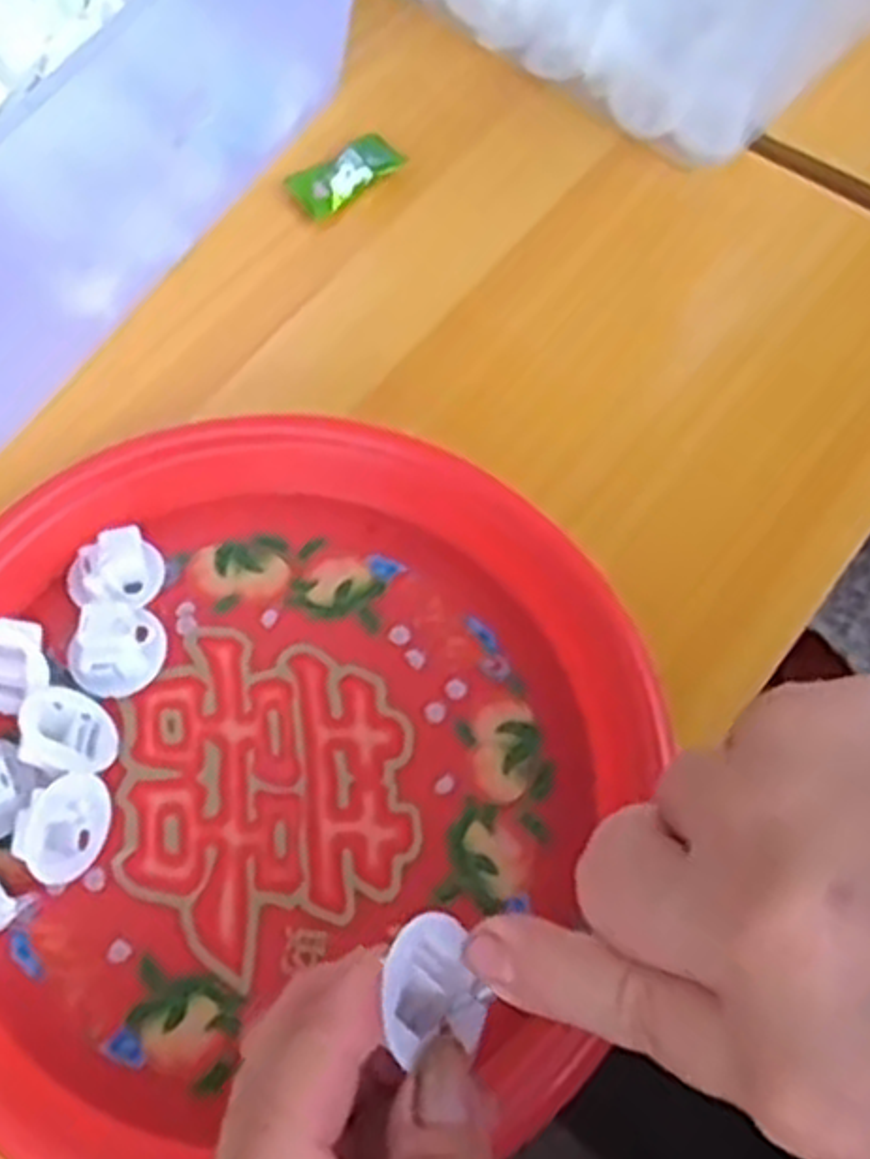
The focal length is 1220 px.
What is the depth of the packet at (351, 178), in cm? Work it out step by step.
Endpoints: (297, 206), (391, 146)
Actual size: about 4.7 cm
Size in pixels = sqrt((391 - 297)^2 + (206 - 146)^2) = 112 px
Depth = focal length * actual size / size in pixels = 1220 * 4.7 / 112 = 51.2 cm
